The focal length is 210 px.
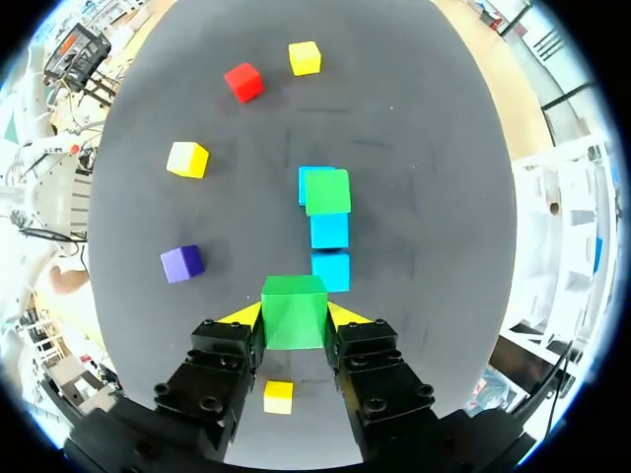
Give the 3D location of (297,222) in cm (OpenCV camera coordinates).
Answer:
(-0.5, -0.7, 19.4)

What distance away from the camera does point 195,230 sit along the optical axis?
0.198 meters

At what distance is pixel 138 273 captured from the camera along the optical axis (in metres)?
0.201

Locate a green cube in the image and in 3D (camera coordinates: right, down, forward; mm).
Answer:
[293, 308], at (-4, 35, 86)

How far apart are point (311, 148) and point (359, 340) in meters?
0.177

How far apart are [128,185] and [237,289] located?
204 mm

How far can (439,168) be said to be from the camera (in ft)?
0.619

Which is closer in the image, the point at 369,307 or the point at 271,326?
the point at 271,326

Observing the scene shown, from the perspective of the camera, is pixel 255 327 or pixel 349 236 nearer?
pixel 255 327

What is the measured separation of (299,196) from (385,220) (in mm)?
87

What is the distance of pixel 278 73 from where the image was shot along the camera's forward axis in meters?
0.194

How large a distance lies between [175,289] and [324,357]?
18.3cm

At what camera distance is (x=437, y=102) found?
0.187 metres

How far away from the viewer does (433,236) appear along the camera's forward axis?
189 mm

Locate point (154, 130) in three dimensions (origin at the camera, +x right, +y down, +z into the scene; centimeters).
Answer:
(-19.5, -13.1, 20.0)

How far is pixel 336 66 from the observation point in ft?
0.630

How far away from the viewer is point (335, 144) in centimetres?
19.3

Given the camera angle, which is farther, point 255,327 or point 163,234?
point 163,234
